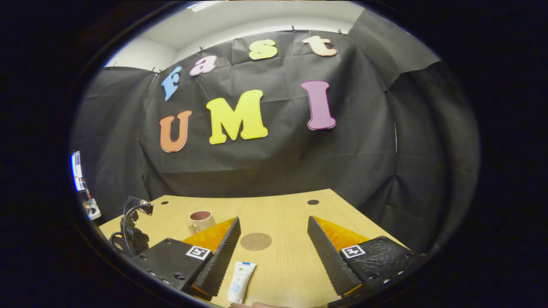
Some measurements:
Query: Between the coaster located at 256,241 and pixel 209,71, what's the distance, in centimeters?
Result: 117.5 cm
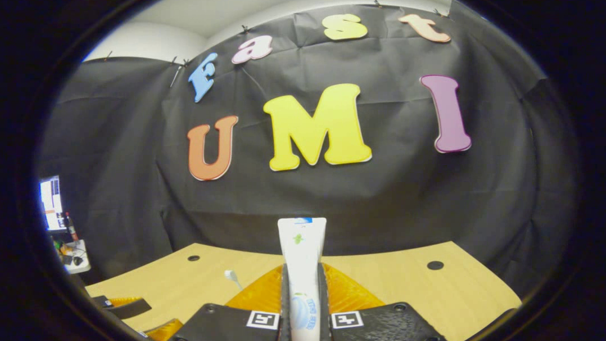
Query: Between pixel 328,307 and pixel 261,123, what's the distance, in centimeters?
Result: 72.4 cm
